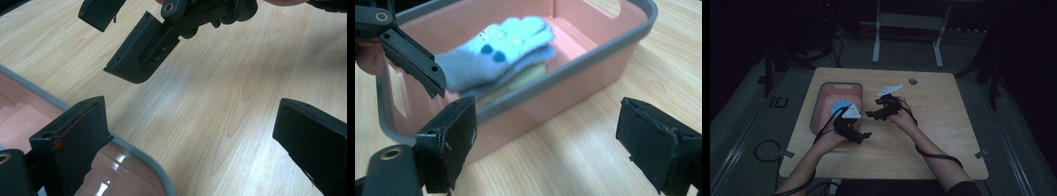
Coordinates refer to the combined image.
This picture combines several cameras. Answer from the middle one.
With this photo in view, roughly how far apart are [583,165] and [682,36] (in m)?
0.248

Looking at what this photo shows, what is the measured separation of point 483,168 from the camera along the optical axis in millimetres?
204

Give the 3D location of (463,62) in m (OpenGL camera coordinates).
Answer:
(-0.064, 0.035, -0.191)

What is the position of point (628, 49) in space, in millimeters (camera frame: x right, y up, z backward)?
(101, 50, -196)

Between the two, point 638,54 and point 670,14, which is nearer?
point 638,54

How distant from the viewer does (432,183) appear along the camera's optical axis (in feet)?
0.214

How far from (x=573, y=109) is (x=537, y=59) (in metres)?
0.075

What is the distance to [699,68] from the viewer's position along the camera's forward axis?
0.245m

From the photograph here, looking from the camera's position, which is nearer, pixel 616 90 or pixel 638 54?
pixel 616 90

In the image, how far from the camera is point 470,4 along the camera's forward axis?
26.6 cm

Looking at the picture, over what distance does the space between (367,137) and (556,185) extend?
0.791 ft

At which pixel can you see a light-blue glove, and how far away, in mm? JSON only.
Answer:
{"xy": [495, 51], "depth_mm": 201}

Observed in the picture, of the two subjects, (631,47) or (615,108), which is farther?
(615,108)

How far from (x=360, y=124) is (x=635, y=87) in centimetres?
36.1

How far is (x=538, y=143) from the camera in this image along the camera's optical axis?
21.3cm

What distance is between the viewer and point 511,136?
0.674 feet

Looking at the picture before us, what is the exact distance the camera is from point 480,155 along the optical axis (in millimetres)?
202

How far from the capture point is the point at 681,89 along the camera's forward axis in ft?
0.761

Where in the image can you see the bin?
[605,42]
